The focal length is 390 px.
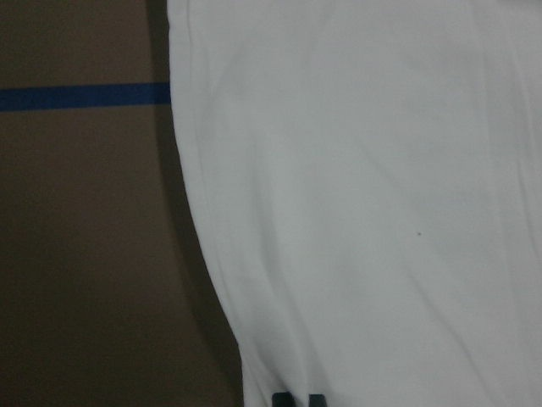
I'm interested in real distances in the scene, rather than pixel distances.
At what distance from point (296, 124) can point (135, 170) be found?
7.9cm

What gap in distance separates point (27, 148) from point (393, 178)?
169mm

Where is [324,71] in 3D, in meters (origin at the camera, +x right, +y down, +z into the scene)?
(0.027, -0.068, 0.199)

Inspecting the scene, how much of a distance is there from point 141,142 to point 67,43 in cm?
5.6

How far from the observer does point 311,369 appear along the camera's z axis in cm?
16.9

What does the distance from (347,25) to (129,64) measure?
110 millimetres

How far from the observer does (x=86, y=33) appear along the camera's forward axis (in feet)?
0.585

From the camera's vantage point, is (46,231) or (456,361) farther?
(456,361)

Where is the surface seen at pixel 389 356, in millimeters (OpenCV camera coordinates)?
(55, 70, 183)

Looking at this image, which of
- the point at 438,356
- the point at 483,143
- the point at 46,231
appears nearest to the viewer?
the point at 46,231

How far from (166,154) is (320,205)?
7.5 cm

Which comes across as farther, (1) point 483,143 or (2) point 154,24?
(1) point 483,143

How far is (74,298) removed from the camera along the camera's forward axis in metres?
0.165

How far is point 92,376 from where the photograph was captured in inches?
6.40

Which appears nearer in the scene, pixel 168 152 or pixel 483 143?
pixel 168 152

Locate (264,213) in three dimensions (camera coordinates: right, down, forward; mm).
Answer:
(-3, 3, 178)

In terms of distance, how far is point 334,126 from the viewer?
19.6 centimetres

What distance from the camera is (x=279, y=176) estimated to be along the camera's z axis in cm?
18.3

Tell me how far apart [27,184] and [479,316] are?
0.219 m

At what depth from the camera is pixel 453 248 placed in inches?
7.82

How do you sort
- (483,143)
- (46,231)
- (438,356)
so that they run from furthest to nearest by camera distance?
(483,143), (438,356), (46,231)

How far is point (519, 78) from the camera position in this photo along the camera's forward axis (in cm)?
21.8

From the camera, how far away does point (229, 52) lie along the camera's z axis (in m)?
0.190
